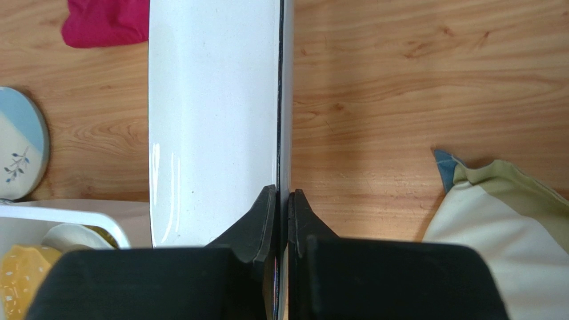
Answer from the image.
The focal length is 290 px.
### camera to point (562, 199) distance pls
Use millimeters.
239 millimeters

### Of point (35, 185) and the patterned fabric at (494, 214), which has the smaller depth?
the patterned fabric at (494, 214)

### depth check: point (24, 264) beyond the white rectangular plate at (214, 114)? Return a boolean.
true

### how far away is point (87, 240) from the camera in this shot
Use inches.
14.2 inches

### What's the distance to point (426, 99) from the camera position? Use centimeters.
32.4 centimeters

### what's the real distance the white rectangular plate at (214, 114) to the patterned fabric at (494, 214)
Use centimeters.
26.8 centimeters

